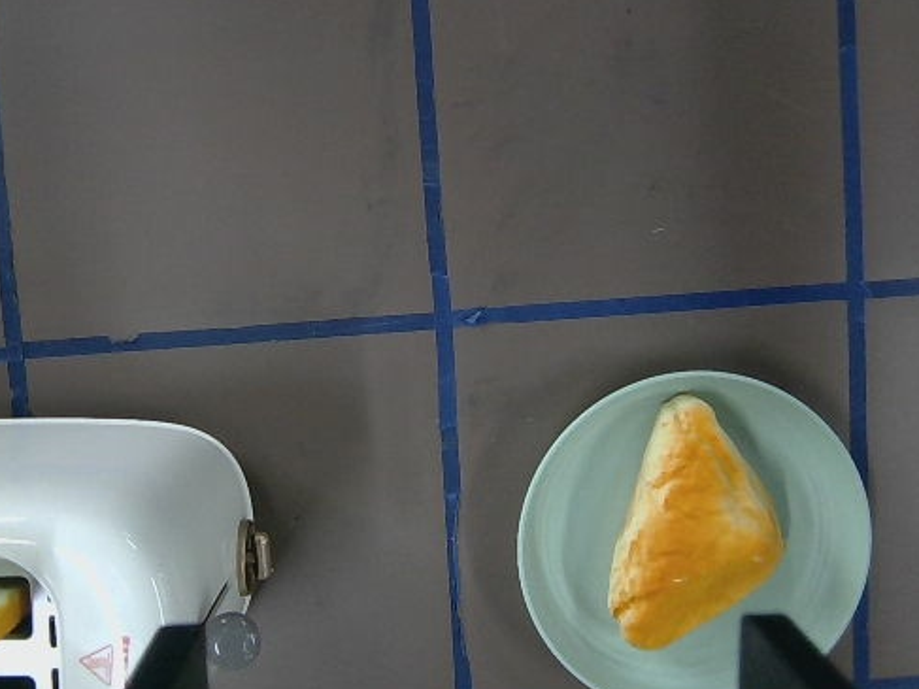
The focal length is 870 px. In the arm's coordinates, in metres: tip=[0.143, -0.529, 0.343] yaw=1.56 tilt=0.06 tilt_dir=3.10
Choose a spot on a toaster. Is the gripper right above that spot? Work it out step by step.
Toaster: at (119, 523)
Going straight down, the gripper lands at: (424, 404)
Error right in the image ~ -0.129 m
Error up in the image ~ -0.028 m
Image right, in the arm's axes = (cos(yaw), sin(yaw)) = (cos(1.56), sin(1.56)) = (0.011, 1.000)
Image up, in the arm's axes = (-sin(yaw), cos(yaw)) = (-1.000, 0.011)
Move = error right * image right + error up * image up = -0.129 * (0.011, 1.000) + (-0.028) * (-1.000, 0.011) = (0.027, -0.129) m
Target = tip + move = (0.143, -0.529) + (0.027, -0.129) = (0.170, -0.658) m
Distance to move = sqrt(0.027**2 + (-0.129)**2) = 0.132 m
Lined up (within 0.02 m)? 0.132 >= 0.02, so no
